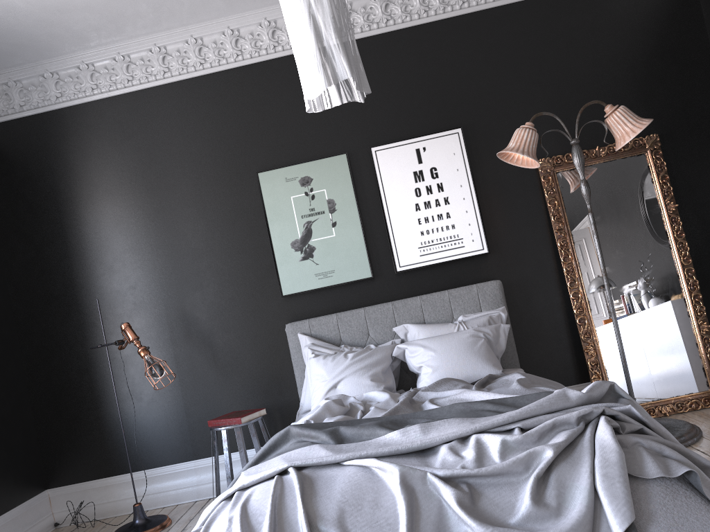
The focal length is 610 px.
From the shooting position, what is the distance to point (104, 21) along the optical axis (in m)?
4.81

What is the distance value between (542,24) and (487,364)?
2894 mm

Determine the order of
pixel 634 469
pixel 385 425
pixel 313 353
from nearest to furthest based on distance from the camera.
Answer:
pixel 634 469, pixel 385 425, pixel 313 353

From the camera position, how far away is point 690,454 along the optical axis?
96.4 inches

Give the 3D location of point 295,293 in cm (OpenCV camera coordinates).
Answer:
(-49, 13, 511)

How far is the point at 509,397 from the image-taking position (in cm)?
308

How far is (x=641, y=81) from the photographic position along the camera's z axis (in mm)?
5031

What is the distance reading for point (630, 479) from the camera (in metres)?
2.32

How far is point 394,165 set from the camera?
5.09m

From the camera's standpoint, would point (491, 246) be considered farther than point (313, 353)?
Yes

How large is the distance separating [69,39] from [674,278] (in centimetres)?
521

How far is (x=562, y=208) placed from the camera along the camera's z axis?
4.96 meters

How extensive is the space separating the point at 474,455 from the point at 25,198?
460 centimetres

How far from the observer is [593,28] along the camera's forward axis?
5066 millimetres

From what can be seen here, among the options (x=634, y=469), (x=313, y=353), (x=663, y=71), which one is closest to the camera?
(x=634, y=469)

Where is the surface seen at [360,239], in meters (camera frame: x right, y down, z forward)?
(0.04, -0.32, 5.09)

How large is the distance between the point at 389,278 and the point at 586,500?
3.05 metres

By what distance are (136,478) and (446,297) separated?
119 inches

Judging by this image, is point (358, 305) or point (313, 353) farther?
point (358, 305)

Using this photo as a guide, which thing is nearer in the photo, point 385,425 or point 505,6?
point 385,425

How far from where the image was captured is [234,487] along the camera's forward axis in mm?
2776

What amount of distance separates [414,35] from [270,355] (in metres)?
2.94

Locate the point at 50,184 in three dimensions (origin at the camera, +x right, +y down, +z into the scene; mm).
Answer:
(-2635, -811, 5316)
